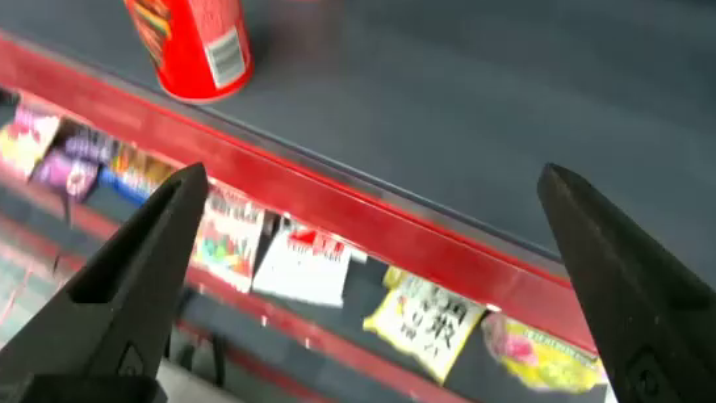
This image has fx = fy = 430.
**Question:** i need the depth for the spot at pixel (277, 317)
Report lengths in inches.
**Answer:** about 26.0in

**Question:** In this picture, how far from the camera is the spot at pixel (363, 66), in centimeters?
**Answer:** about 31.3cm

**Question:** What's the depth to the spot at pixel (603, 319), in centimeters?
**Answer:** about 9.5cm

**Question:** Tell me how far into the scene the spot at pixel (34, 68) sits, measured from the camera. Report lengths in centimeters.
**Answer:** about 32.1cm

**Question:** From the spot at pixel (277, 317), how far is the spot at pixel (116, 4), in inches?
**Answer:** about 18.3in

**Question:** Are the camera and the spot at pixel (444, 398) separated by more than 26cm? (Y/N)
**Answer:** Y

